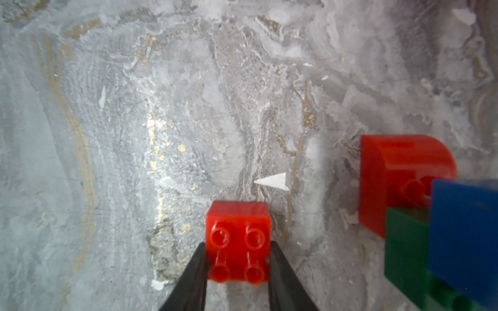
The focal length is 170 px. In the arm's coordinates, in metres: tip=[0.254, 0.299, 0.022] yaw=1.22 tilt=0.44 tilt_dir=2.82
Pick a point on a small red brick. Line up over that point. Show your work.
Small red brick: at (238, 236)
Where the gripper would land: (240, 252)
Offset right in the picture ≈ -0.002 m
Offset up in the picture ≈ 0.013 m
Picture right, in the arm's axes = (cos(yaw), sin(yaw)) = (cos(1.22), sin(1.22)) = (0.344, 0.939)
Picture up, in the arm's axes = (-sin(yaw), cos(yaw)) = (-0.939, 0.344)
Move = offset right × picture right + offset up × picture up = -0.002 × (0.344, 0.939) + 0.013 × (-0.939, 0.344) = (-0.013, 0.003) m
Target = tip + move = (0.254, 0.299) + (-0.013, 0.003) = (0.241, 0.302) m
Distance to move = √((-0.013)² + 0.003²) = 0.013 m
Already lined up (within 0.02 m)? 0.013 < 0.02, so yes
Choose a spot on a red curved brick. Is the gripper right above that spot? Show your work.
Red curved brick: at (398, 167)
Where the gripper would land: (240, 252)
Offset right in the picture ≈ 0.073 m
Offset up in the picture ≈ 0.046 m
Picture right, in the arm's axes = (cos(yaw), sin(yaw)) = (cos(1.22), sin(1.22)) = (0.344, 0.939)
Picture up, in the arm's axes = (-sin(yaw), cos(yaw)) = (-0.939, 0.344)
Move = offset right × picture right + offset up × picture up = 0.073 × (0.344, 0.939) + 0.046 × (-0.939, 0.344) = (-0.018, 0.084) m
Target = tip + move = (0.254, 0.299) + (-0.018, 0.084) = (0.236, 0.383) m
Distance to move = √((-0.018)² + 0.084²) = 0.086 m
Lined up (within 0.02 m)? 0.086 ≥ 0.02, so no
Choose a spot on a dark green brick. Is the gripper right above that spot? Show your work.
Dark green brick: at (404, 242)
Where the gripper would land: (240, 252)
Offset right in the picture ≈ 0.069 m
Offset up in the picture ≈ 0.017 m
Picture right, in the arm's axes = (cos(yaw), sin(yaw)) = (cos(1.22), sin(1.22)) = (0.344, 0.939)
Picture up, in the arm's axes = (-sin(yaw), cos(yaw)) = (-0.939, 0.344)
Move = offset right × picture right + offset up × picture up = 0.069 × (0.344, 0.939) + 0.017 × (-0.939, 0.344) = (0.008, 0.071) m
Target = tip + move = (0.254, 0.299) + (0.008, 0.071) = (0.262, 0.370) m
Distance to move = √(0.008² + 0.071²) = 0.071 m
Lined up (within 0.02 m)? 0.071 ≥ 0.02, so no
